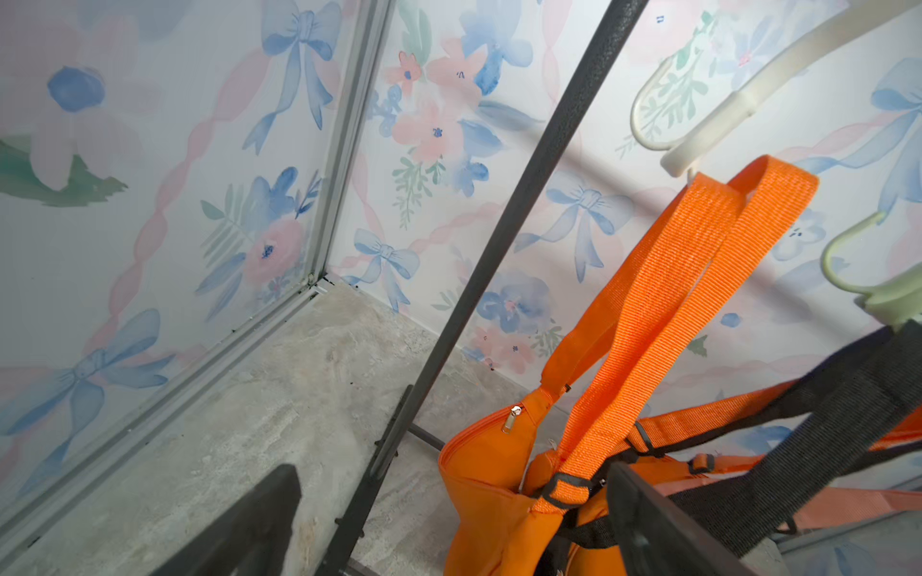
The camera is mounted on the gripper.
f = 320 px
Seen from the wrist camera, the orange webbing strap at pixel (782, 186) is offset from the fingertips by 17.1 cm to the right.
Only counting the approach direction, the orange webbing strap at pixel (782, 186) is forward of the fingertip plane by 11.1 cm.
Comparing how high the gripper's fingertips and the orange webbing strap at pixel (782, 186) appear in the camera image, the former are lower.
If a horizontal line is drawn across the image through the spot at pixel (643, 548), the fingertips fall above it.
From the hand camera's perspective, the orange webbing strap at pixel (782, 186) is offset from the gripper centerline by 5.9 cm up.
